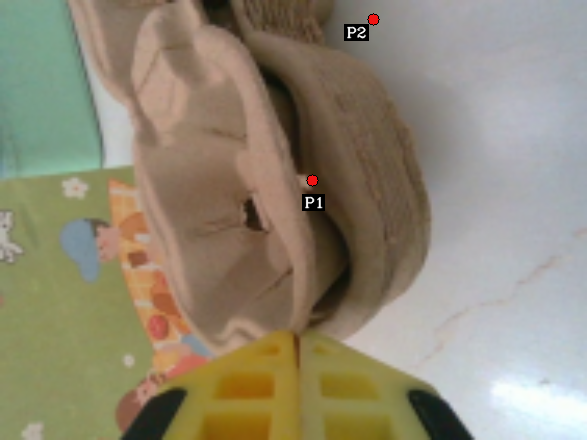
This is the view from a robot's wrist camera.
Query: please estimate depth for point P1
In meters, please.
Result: That's 0.102 metres.
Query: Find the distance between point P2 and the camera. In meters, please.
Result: Approximately 0.165 metres.
